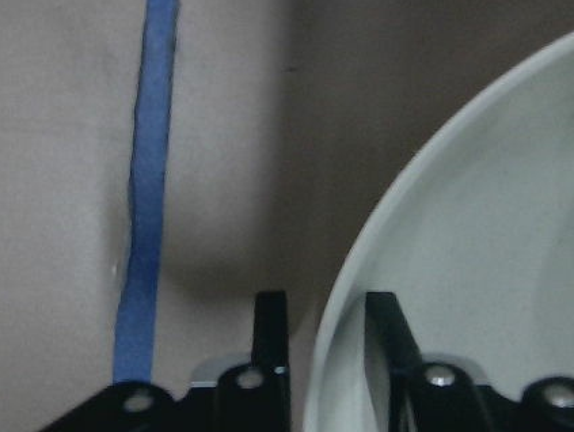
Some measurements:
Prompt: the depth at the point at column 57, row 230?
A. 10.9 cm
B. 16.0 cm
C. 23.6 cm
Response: B. 16.0 cm

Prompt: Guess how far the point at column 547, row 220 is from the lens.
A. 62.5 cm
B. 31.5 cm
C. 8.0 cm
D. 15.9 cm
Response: D. 15.9 cm

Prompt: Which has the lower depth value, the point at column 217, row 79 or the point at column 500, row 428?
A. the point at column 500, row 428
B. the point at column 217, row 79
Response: A. the point at column 500, row 428

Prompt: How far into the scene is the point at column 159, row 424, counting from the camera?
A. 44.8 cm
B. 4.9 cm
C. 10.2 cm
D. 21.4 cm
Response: C. 10.2 cm

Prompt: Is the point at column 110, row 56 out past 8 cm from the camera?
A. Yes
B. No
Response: A. Yes

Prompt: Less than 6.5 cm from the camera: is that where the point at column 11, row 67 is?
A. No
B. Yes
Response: A. No

